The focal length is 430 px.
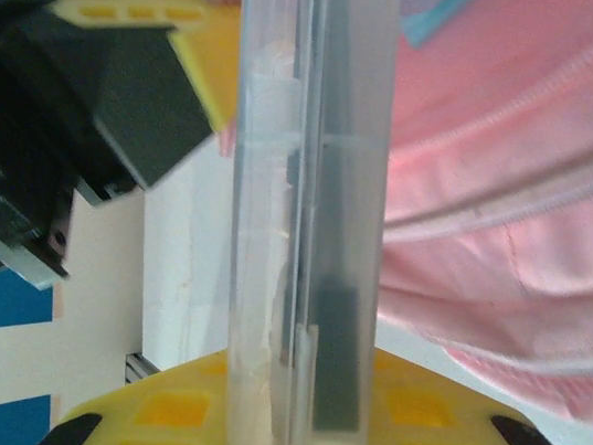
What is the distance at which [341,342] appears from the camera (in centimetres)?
5.6

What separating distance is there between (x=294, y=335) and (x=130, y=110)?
10.0 centimetres

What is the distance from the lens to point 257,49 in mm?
58

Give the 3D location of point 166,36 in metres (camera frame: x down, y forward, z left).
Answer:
(-0.051, 0.116, 0.036)

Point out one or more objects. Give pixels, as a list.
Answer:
- clear bag [306,221]

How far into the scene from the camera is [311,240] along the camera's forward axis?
0.055 m

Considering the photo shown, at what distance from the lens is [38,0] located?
0.405ft

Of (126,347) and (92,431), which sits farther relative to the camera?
(126,347)

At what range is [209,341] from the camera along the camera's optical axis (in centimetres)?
52.6

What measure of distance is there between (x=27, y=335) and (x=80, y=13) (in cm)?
74.3

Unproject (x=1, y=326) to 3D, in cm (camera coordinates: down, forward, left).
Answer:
(16.7, 68.3, 47.4)

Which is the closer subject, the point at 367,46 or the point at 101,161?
the point at 367,46

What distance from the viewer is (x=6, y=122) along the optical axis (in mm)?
114

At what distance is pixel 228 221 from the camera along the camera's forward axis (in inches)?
19.28

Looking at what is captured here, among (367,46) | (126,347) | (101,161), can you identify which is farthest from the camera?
(126,347)

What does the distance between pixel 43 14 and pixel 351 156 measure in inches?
4.44

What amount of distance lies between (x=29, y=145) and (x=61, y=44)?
0.032 metres

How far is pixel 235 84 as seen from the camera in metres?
0.136
